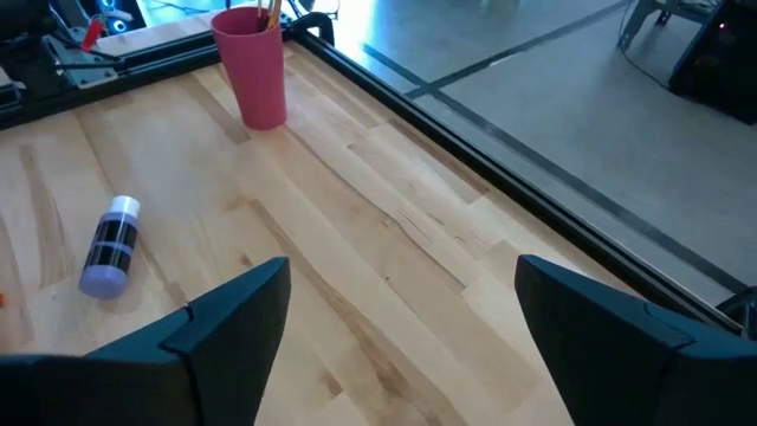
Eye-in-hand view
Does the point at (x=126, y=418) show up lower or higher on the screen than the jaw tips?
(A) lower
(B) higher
A
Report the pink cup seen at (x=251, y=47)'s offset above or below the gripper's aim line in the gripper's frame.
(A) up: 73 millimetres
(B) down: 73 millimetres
A
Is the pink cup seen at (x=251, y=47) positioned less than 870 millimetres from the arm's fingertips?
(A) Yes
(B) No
A
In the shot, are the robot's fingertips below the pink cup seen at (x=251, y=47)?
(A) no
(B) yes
B
